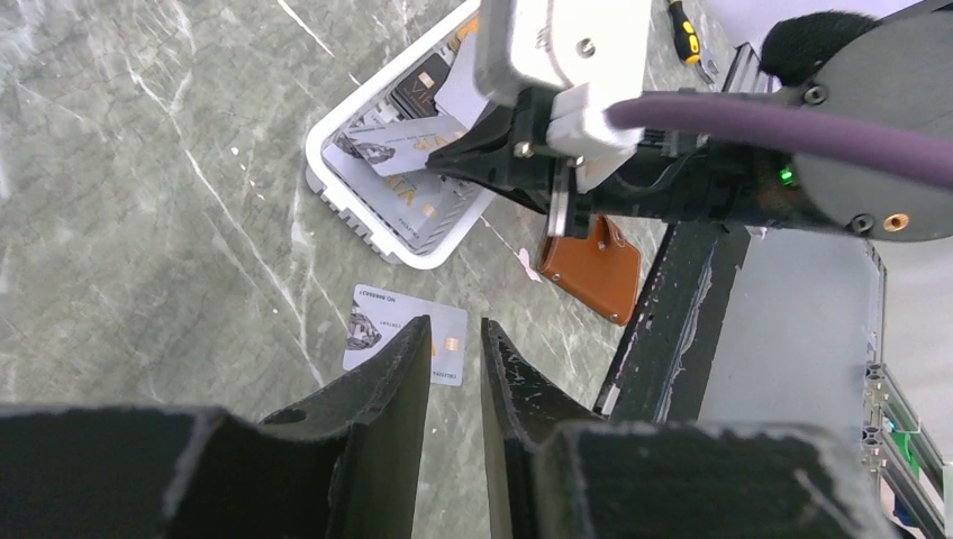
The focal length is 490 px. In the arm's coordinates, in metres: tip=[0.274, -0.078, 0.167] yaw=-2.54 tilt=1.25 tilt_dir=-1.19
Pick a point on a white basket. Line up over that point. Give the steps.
White basket: pixel (425, 257)
Spot straight below the gripper: (308, 368)
Error right in the picture ≈ 0.052 m
Error up in the picture ≈ 0.066 m
Picture right, in the arm's axes = (cos(yaw), sin(yaw)) = (cos(-2.54), sin(-2.54)) = (-0.824, -0.566)
Picture up, in the arm's axes = (-sin(yaw), cos(yaw)) = (0.566, -0.824)
Move = error right × picture right + error up × picture up = 0.052 × (-0.824, -0.566) + 0.066 × (0.566, -0.824) = (-0.005, -0.084) m
New position = tip + move = (0.274, -0.078) + (-0.005, -0.084) = (0.269, -0.162) m
Distance to move = √((-0.005)² + (-0.084)²) = 0.084 m
Lined up before moving (within 0.02 m)? 0.084 ≥ 0.02, so no
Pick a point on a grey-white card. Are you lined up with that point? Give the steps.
Grey-white card: pixel (386, 309)
Spot straight below the gripper: (308, 368)
Error right in the picture ≈ 0.045 m
Error up in the picture ≈ 0.041 m
Picture right, in the arm's axes = (cos(yaw), sin(yaw)) = (cos(-2.54), sin(-2.54)) = (-0.824, -0.566)
Picture up, in the arm's axes = (-sin(yaw), cos(yaw)) = (0.566, -0.824)
Move = error right × picture right + error up × picture up = 0.045 × (-0.824, -0.566) + 0.041 × (0.566, -0.824) = (-0.014, -0.059) m
New position = tip + move = (0.274, -0.078) + (-0.014, -0.059) = (0.260, -0.137) m
Distance to move = √((-0.014)² + (-0.059)²) = 0.061 m
Lined up (within 0.02 m)? 0.061 ≥ 0.02, so no
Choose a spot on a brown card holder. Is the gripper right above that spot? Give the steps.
Brown card holder: pixel (593, 264)
Spot straight below the gripper: (308, 368)
Error right in the picture ≈ 0.231 m
Error up in the picture ≈ 0.103 m
Picture right, in the arm's axes = (cos(yaw), sin(yaw)) = (cos(-2.54), sin(-2.54)) = (-0.824, -0.566)
Picture up, in the arm's axes = (-sin(yaw), cos(yaw)) = (0.566, -0.824)
Move = error right × picture right + error up × picture up = 0.231 × (-0.824, -0.566) + 0.103 × (0.566, -0.824) = (-0.132, -0.216) m
New position = tip + move = (0.274, -0.078) + (-0.132, -0.216) = (0.142, -0.294) m
Distance to move = √((-0.132)² + (-0.216)²) = 0.253 m
Lined up (within 0.02 m)? 0.253 ≥ 0.02, so no
